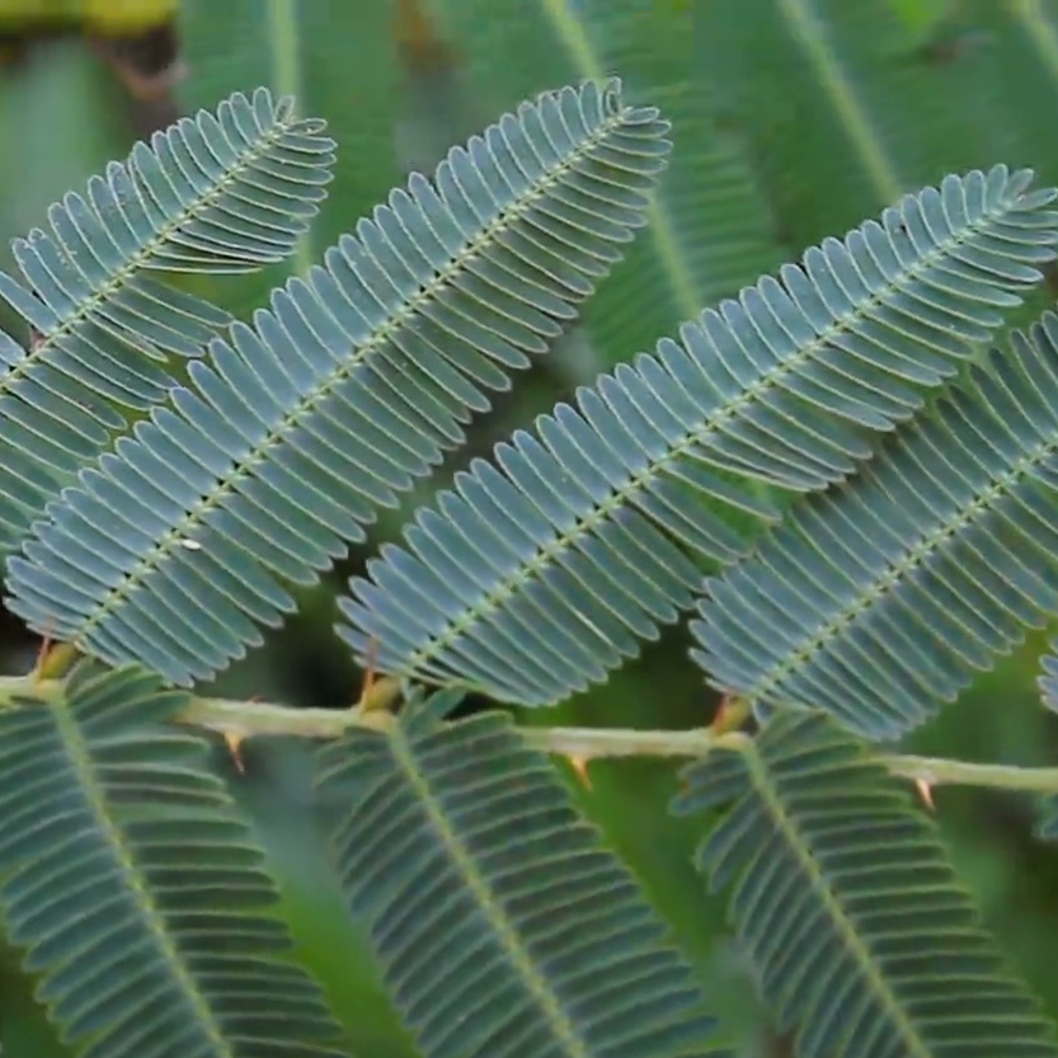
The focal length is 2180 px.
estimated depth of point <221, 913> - 10.8 cm.
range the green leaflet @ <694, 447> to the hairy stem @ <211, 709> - 2.8 cm.
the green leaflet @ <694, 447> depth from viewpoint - 11.1 cm.
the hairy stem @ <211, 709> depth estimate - 11.4 cm.
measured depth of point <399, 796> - 11.2 cm.
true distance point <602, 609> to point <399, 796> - 1.4 cm.
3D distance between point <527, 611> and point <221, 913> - 2.2 cm.
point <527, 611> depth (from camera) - 11.2 cm.
